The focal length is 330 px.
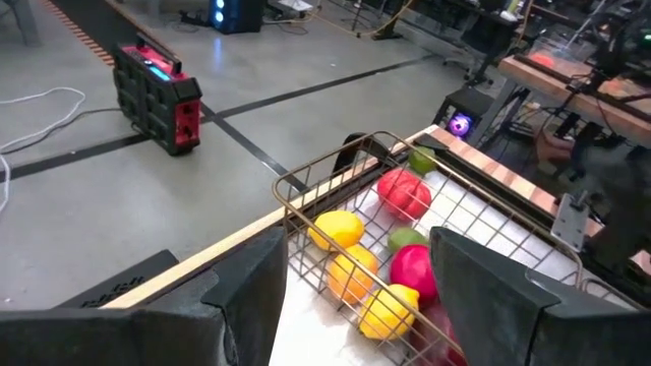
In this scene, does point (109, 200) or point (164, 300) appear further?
point (109, 200)

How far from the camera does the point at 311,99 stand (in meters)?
2.609

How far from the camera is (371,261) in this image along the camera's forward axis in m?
0.383

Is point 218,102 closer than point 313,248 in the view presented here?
No

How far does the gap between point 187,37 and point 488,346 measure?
335.6 cm

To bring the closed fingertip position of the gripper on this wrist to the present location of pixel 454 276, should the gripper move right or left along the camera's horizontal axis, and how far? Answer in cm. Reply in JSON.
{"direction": "right", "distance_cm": 2.4}

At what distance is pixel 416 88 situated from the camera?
3423mm

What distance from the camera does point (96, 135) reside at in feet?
5.541

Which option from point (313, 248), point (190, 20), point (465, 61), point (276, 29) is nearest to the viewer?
point (313, 248)

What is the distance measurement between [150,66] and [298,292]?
1563 millimetres

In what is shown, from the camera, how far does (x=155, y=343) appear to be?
39 mm

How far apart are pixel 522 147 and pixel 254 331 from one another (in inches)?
111.02

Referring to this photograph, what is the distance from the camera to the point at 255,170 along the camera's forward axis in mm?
1807

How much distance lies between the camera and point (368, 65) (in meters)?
3.564

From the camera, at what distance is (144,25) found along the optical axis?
2798 millimetres

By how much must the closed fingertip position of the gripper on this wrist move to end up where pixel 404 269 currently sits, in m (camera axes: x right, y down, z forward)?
(0.076, 0.076, 0.267)

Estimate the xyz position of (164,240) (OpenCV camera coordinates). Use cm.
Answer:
(-67.9, 22.3, 135.4)

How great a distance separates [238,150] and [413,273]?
5.494ft

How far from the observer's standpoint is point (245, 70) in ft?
8.825

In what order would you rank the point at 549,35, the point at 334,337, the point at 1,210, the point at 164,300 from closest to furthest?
the point at 164,300
the point at 334,337
the point at 1,210
the point at 549,35

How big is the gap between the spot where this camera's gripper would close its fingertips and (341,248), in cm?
19.0

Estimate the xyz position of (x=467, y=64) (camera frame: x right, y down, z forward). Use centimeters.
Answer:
(186.8, -164.3, 440.9)

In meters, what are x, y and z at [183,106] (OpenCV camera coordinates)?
(-0.680, -0.376, 1.537)

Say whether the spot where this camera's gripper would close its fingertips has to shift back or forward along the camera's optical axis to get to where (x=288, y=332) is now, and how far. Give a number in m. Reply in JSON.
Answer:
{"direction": "forward", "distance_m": 0.228}

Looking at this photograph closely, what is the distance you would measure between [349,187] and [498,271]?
1.473ft

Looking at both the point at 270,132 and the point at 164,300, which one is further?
the point at 270,132

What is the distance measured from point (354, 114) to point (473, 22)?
9.235ft
